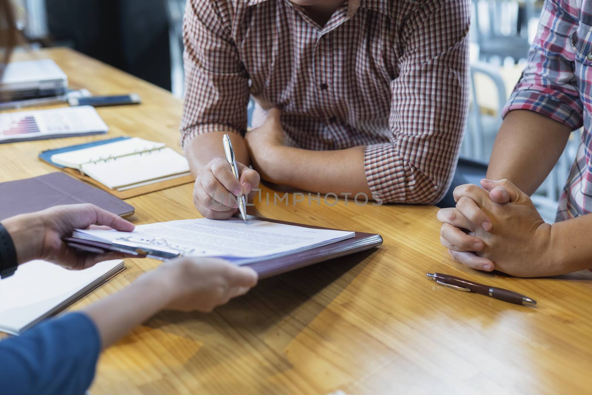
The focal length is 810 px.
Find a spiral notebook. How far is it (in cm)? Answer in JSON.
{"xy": [127, 163], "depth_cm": 136.2}
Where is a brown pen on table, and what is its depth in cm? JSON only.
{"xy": [481, 288], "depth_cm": 97.5}
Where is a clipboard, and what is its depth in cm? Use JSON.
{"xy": [258, 266], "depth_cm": 89.4}
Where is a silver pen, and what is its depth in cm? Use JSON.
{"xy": [235, 173], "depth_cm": 112.3}
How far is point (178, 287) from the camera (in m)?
0.827
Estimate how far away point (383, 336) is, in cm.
90.3
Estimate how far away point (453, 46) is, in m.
1.219
